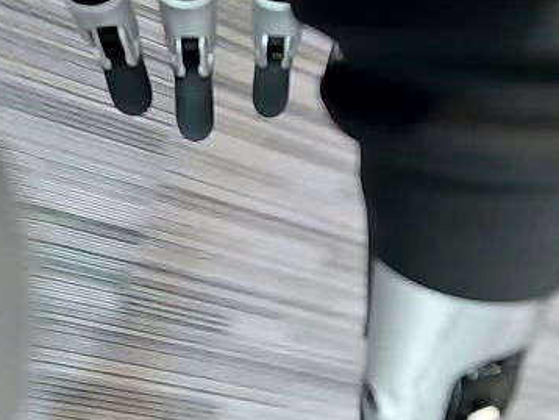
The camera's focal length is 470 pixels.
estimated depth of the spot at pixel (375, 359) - 7.8 cm
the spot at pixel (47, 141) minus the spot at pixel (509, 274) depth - 43.6 cm
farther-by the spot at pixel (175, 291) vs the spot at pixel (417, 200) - 49.1 cm
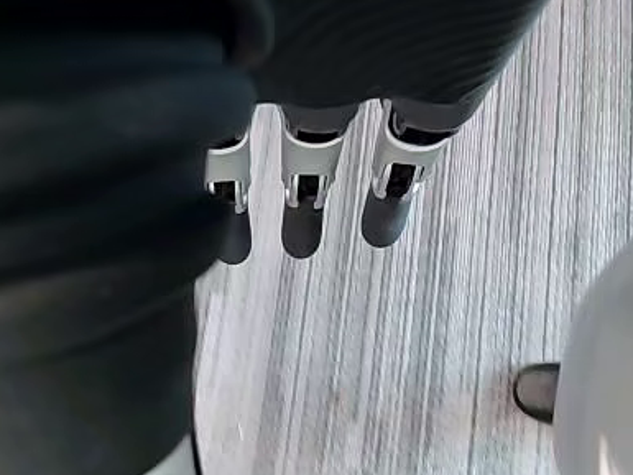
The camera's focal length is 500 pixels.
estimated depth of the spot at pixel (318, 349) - 60.1 cm
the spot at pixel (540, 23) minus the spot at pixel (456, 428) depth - 9.2 cm
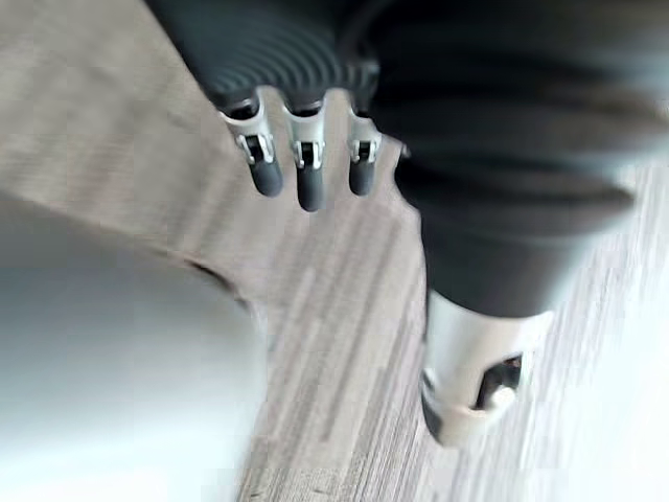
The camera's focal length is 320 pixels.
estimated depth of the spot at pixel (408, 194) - 6.2 cm
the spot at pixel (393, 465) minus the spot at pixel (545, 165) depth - 77.5 cm
